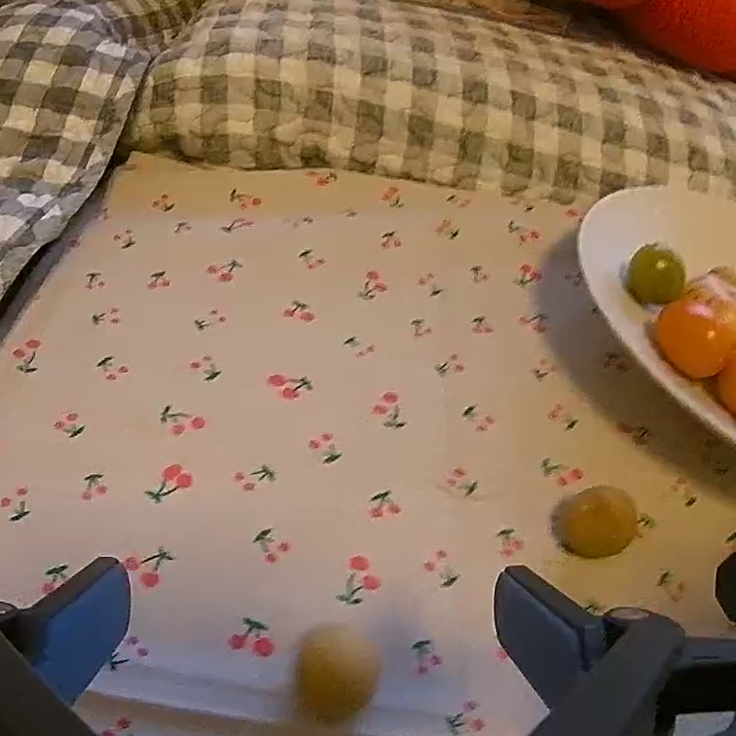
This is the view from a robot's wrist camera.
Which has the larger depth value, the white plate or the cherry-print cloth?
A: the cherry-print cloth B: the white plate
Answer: B: the white plate
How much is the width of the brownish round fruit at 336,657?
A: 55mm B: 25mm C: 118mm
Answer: B: 25mm
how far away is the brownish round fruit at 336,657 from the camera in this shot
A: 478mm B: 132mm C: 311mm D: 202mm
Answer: D: 202mm
